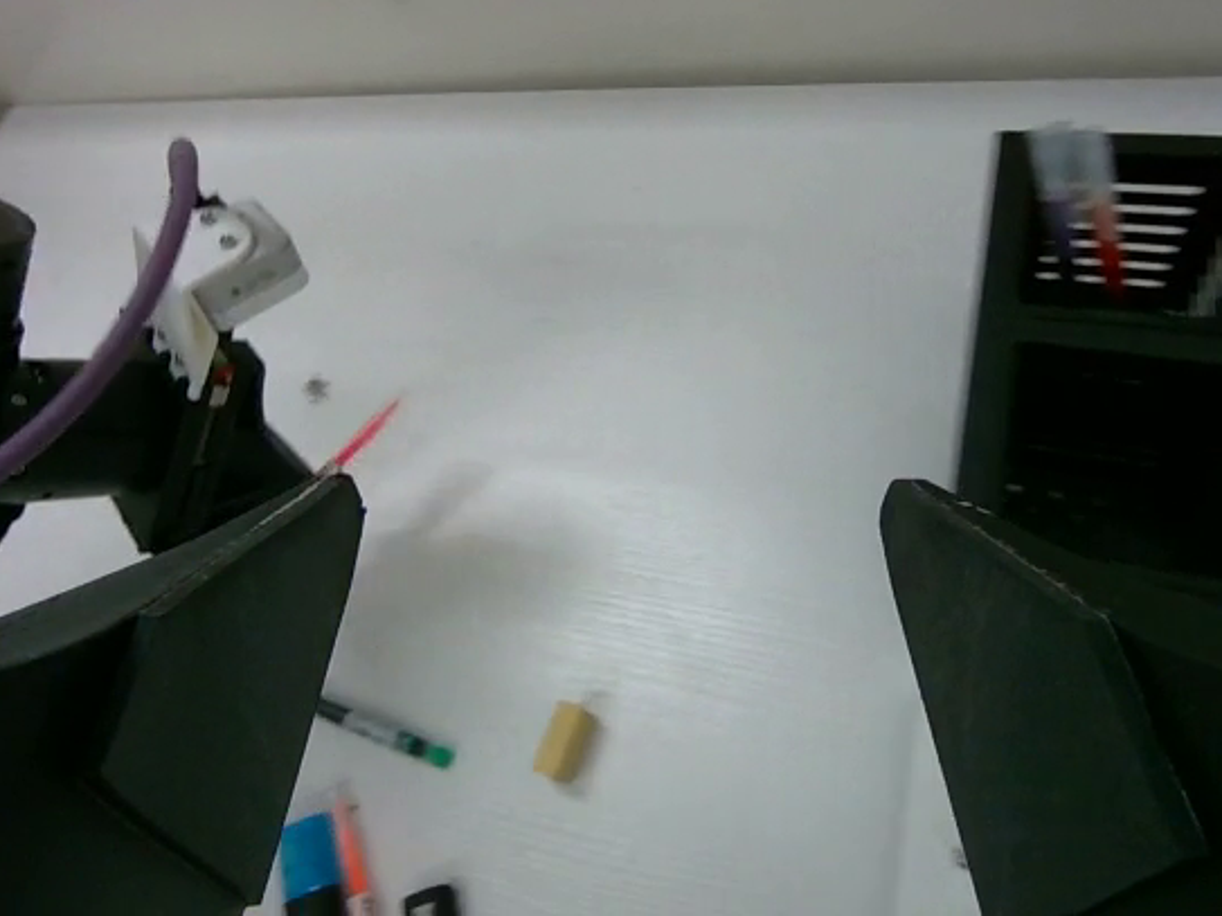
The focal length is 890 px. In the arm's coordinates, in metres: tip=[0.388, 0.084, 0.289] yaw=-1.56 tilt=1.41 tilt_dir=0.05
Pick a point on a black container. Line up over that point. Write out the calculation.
Black container: pixel (1137, 376)
Going straight down, the gripper lands at: (788, 755)
Error right in the image ≈ 0.144 m
Error up in the image ≈ 0.101 m
Image right, in the arm's axes = (cos(yaw), sin(yaw)) = (cos(-1.56), sin(-1.56)) = (0.011, -1.000)
Image up, in the arm's axes = (-sin(yaw), cos(yaw)) = (1.000, 0.011)
Move = error right × image right + error up × image up = 0.144 × (0.011, -1.000) + 0.101 × (1.000, 0.011) = (0.103, -0.143) m
Target = tip + move = (0.388, 0.084) + (0.103, -0.143) = (0.491, -0.059) m
Length of the move = √(0.103² + (-0.143)²) = 0.176 m
Already lined up (within 0.02 m)? 0.176 ≥ 0.02, so no
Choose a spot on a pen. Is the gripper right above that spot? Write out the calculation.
Pen: pixel (1106, 228)
Going straight down, the gripper lands at: (788, 755)
Error right in the image ≈ 0.153 m
Error up in the image ≈ 0.172 m
Image right, in the arm's axes = (cos(yaw), sin(yaw)) = (cos(-1.56), sin(-1.56)) = (0.011, -1.000)
Image up, in the arm's axes = (-sin(yaw), cos(yaw)) = (1.000, 0.011)
Move = error right × image right + error up × image up = 0.153 × (0.011, -1.000) + 0.172 × (1.000, 0.011) = (0.174, -0.151) m
Target = tip + move = (0.388, 0.084) + (0.174, -0.151) = (0.562, -0.067) m
Length of the move = √(0.174² + (-0.151)²) = 0.230 m
Lined up (within 0.02 m)? 0.230 ≥ 0.02, so no
